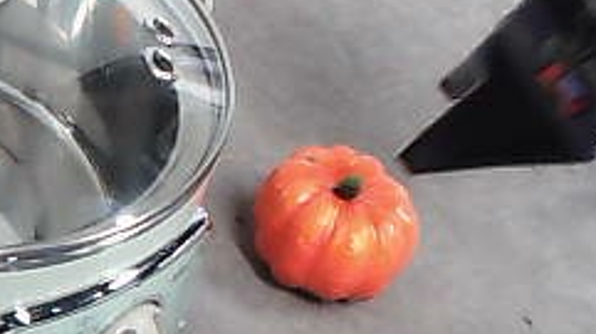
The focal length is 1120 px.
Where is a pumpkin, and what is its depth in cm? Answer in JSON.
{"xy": [332, 218], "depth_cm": 54.8}
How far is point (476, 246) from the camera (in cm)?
64.3
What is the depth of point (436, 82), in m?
0.750
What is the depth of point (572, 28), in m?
0.502
